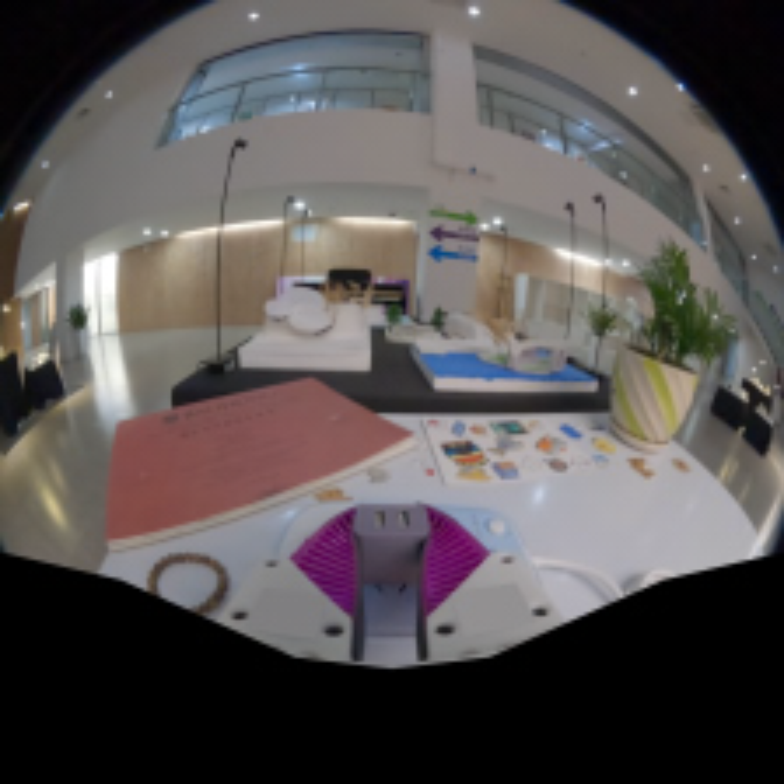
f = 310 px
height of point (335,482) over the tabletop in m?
Its height is 0.000 m.
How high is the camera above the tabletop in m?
The camera is at 0.200 m.
